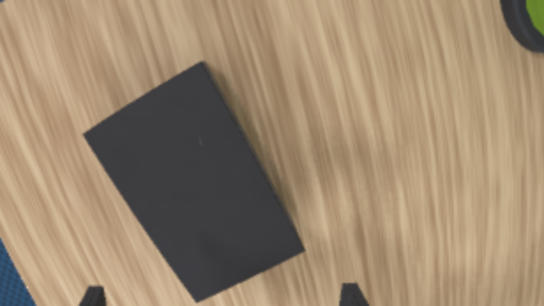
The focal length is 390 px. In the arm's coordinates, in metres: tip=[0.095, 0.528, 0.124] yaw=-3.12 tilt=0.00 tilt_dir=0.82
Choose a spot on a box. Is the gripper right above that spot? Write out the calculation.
Box: at (196, 184)
Going straight down, the gripper lands at: (222, 194)
Gap right in the image ≈ -0.016 m
Gap up in the image ≈ 0.006 m
Image right, in the arm's axes = (cos(yaw), sin(yaw)) = (cos(-3.12), sin(-3.12)) = (-1.000, -0.022)
Image up, in the arm's axes = (-sin(yaw), cos(yaw)) = (0.022, -1.000)
Move = gap right × image right + gap up × image up = -0.016 × (-1.000, -0.022) + 0.006 × (0.022, -1.000) = (0.016, -0.006) m
Target = tip + move = (0.095, 0.528) + (0.016, -0.006) = (0.111, 0.522) m
Distance to move = √(0.016² + (-0.006)²) = 0.017 m
Lined up (within 0.02 m)? 0.017 < 0.02, so yes
